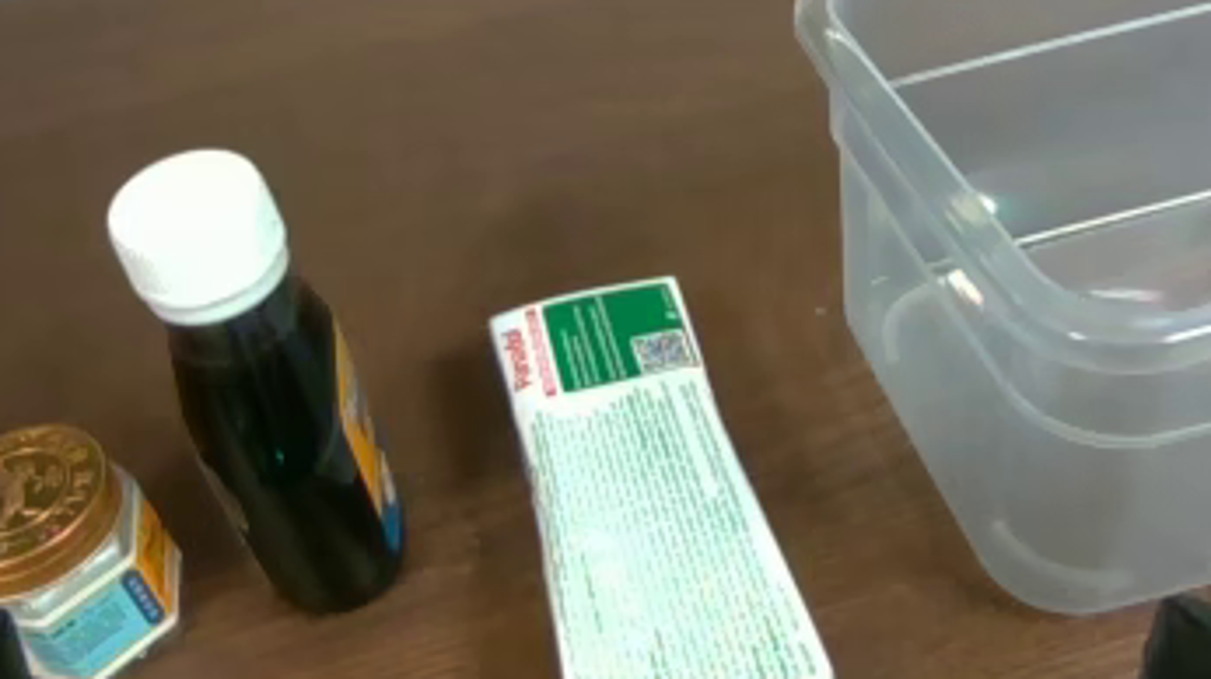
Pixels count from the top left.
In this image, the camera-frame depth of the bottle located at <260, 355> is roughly 0.22 m.
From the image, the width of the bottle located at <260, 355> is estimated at 0.03 m.
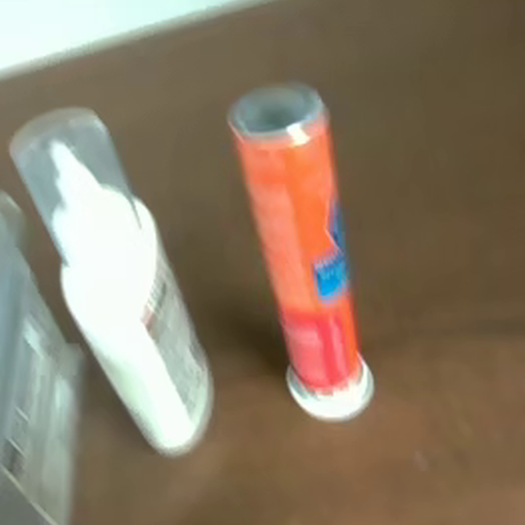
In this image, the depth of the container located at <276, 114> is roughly 0.19 m.
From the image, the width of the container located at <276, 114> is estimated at 0.03 m.
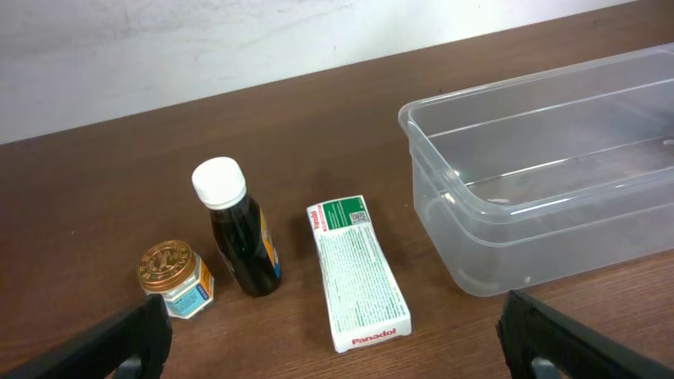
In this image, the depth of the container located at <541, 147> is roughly 0.32 m.
